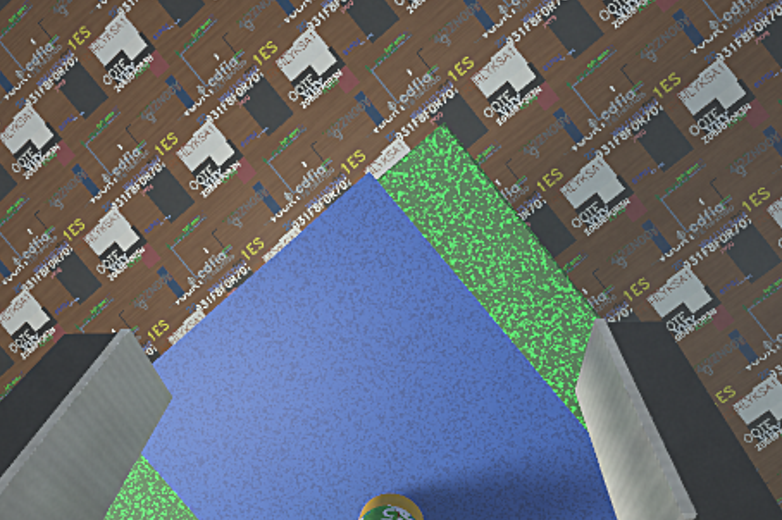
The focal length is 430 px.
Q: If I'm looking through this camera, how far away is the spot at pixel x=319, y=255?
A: Around 30.7 cm.
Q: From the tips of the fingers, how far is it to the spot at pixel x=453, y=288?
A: Around 21.1 cm.
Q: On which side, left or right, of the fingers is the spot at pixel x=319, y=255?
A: Left.
